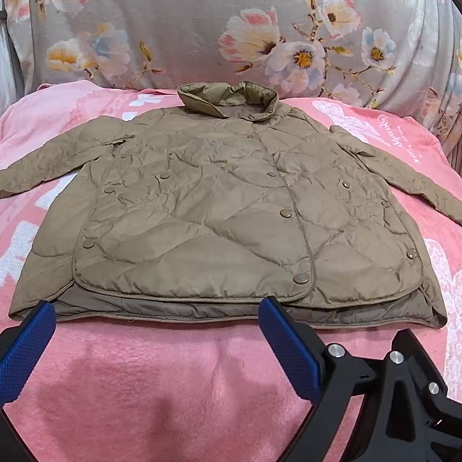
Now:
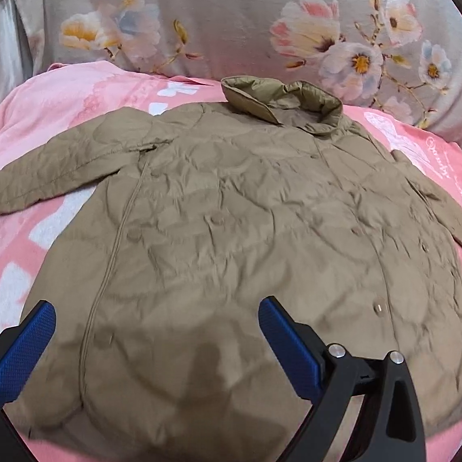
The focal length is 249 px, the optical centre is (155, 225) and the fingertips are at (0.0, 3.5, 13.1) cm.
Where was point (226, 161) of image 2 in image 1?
[174, 144]
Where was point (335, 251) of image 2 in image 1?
[245, 183]
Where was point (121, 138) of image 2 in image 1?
[99, 136]
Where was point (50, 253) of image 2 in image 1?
[49, 211]
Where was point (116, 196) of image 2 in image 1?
[96, 170]
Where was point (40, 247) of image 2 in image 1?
[43, 209]
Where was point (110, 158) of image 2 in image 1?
[91, 150]
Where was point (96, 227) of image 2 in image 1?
[83, 188]
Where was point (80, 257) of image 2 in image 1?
[71, 209]
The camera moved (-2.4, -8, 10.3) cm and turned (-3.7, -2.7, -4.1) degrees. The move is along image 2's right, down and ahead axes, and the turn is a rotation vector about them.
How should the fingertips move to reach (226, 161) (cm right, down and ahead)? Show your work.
In image 1: (174, 144)
Lens distortion: small
With the camera's turn undone = (174, 144) rotated by (3.7, 2.7, 4.1) degrees = (193, 127)
Shift in y = 127 - 161 = -34 px
Pixels from centre = 127 - 225 = -98 px
Depth = (focal length * move down - pixels from centre * move ahead) / shift = (249 * (-8) - (-98) * 10.3) / (-34) = (-1992 - (-1009.4)) / (-34) = -982.6 / (-34) = 28.9 cm
Right of the camera: about 8.7 cm
Down from the camera: about -7.8 cm
Offset = (right, down, depth) - fingertips = (8.7, -7.8, 28.9) - (0.0, 3.5, 13.1) = (8.7, -11.3, 15.8) cm
Would the fingertips close on that exact spot? no
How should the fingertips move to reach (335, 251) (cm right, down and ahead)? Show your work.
In image 1: (245, 183)
Lens distortion: too large to triangulate
Depth: about 16.2 cm
Right of the camera: about 14.5 cm
Down from the camera: about 2.1 cm
Offset = (right, down, depth) - fingertips = (14.5, 2.1, 16.2) - (0.0, 3.5, 13.1) = (14.5, -1.4, 3.1) cm
Would the fingertips close on that exact spot? no
